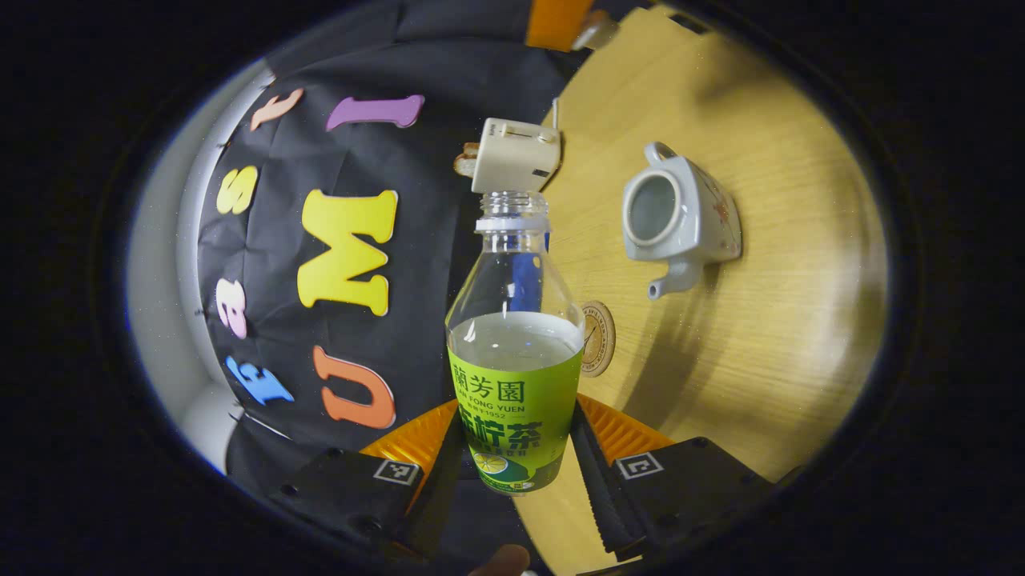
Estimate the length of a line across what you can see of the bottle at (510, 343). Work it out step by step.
Real size ~ 5.1 cm
Endpoints: (448, 343), (582, 343)
Size in the image = 582 - 448 = 134 px
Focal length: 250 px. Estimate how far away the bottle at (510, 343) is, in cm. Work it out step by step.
Distance = focal length * real size / size in the image = 250 * 5.1 / 134 = 9.5 cm
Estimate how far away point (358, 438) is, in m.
0.56
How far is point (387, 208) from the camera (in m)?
0.53
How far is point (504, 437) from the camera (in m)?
0.09
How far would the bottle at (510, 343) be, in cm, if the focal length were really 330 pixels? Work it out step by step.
Distance = focal length * real size / size in the image = 330 * 5.1 / 134 = 12.6 cm
